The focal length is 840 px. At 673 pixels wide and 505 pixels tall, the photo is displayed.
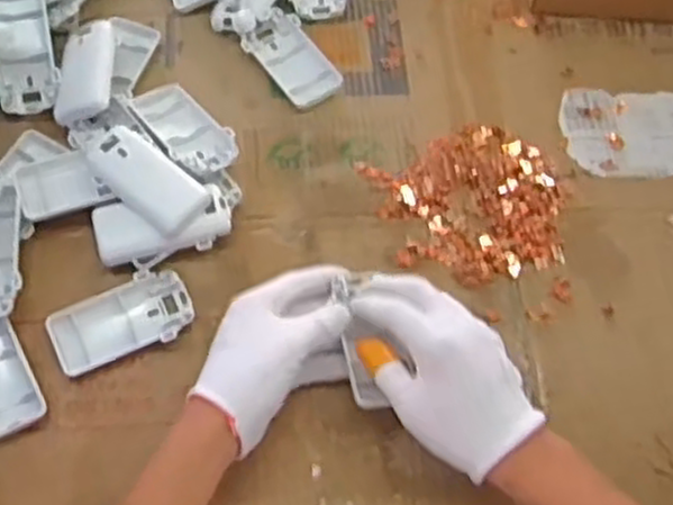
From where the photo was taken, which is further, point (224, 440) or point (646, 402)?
point (646, 402)

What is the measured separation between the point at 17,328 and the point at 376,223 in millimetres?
264

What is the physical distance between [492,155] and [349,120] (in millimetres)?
113

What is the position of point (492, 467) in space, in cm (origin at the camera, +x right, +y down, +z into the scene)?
(9.3, 12.8, 50.2)

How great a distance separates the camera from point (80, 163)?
1.949 ft

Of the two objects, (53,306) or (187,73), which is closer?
(53,306)

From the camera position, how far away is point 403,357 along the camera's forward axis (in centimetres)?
52.7

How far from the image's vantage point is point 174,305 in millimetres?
586

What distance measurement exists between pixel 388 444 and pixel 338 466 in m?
0.036

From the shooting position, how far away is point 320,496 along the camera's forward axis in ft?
1.780

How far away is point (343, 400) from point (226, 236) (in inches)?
5.74

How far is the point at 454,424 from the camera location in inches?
19.75

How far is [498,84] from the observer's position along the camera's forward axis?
68.6 cm

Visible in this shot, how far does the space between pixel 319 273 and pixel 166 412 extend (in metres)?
0.139

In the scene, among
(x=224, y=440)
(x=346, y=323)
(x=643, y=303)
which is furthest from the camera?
(x=643, y=303)

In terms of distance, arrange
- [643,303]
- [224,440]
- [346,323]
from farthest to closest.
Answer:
[643,303] > [346,323] > [224,440]

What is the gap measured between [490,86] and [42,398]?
16.35 inches

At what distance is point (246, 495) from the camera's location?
0.541 meters

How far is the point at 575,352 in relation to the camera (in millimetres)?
596

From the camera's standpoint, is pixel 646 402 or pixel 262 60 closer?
pixel 646 402

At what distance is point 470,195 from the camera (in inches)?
25.07

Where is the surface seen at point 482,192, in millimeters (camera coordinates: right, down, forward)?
(109, -45, 637)

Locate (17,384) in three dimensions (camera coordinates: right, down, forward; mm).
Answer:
(-209, 86, 542)
